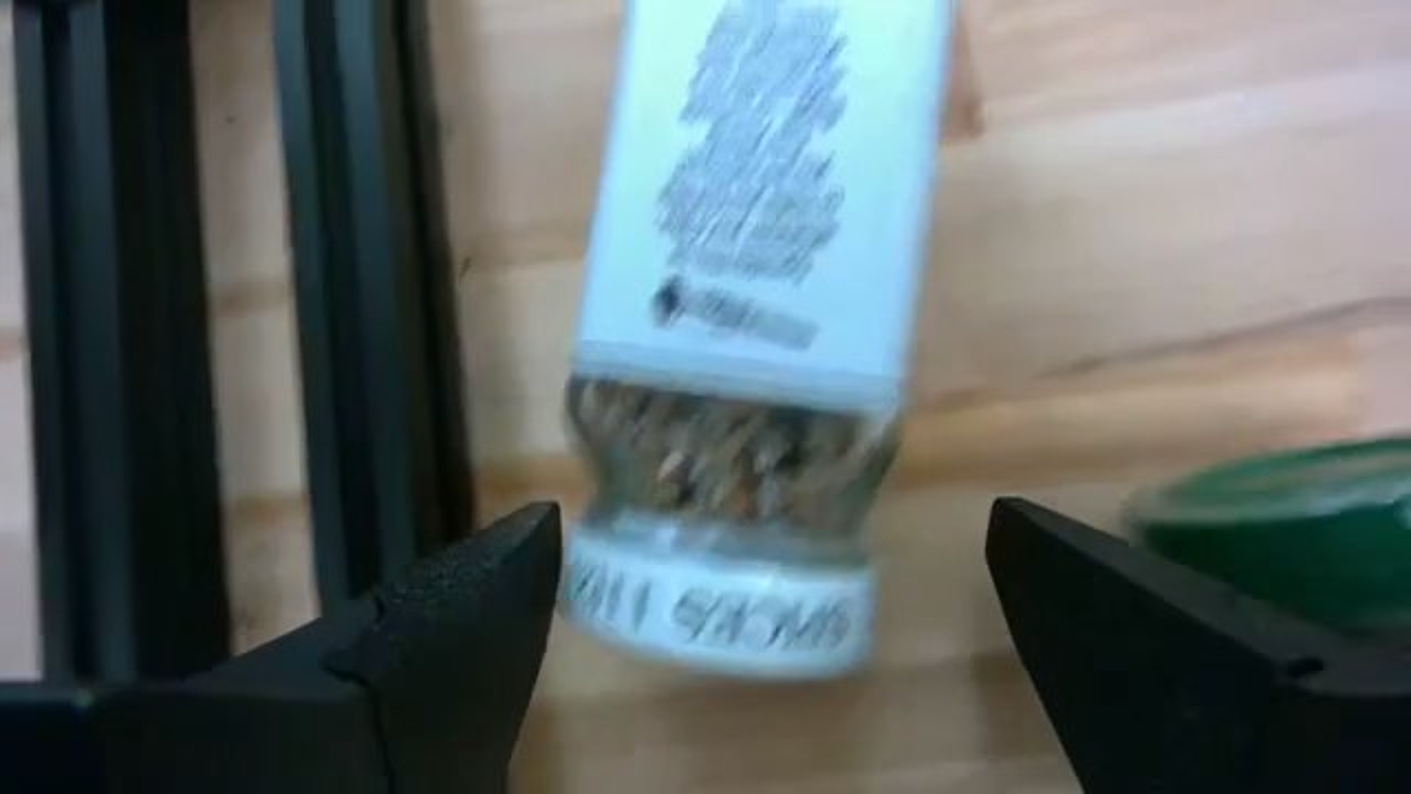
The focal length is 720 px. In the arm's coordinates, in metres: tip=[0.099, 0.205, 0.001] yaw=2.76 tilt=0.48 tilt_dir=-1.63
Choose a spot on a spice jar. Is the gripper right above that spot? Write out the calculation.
Spice jar: pixel (750, 331)
Where the gripper would land: (777, 528)
Gap right in the picture ≈ 0.000 m
Gap up in the picture ≈ 0.024 m
Picture right, in the arm's axes = (cos(yaw), sin(yaw)) = (cos(2.76), sin(2.76)) = (-0.928, 0.372)
Picture up, in the arm's axes = (-sin(yaw), cos(yaw)) = (-0.372, -0.928)
Move = gap right × picture right + gap up × picture up = 0.000 × (-0.928, 0.372) + 0.024 × (-0.372, -0.928) = (-0.009, -0.022) m
Target = tip + move = (0.099, 0.205) + (-0.009, -0.022) = (0.090, 0.183) m
Distance to move = √((-0.009)² + (-0.022)²) = 0.024 m
Lined up (within 0.02 m)? 0.024 ≥ 0.02, so no
